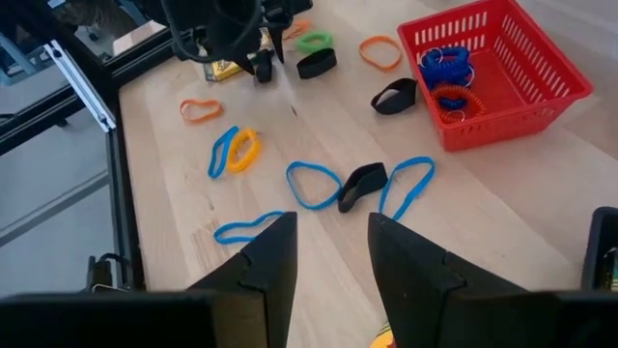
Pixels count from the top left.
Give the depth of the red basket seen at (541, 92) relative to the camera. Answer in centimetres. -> Close to 28.3 centimetres.
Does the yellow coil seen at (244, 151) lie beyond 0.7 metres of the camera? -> No
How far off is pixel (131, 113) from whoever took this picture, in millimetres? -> It's about 503 millimetres away.
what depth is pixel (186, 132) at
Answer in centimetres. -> Pixel (186, 132) sits about 43.5 centimetres away.
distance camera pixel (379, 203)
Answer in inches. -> Roughly 11.5 inches.
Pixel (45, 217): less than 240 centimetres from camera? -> Yes
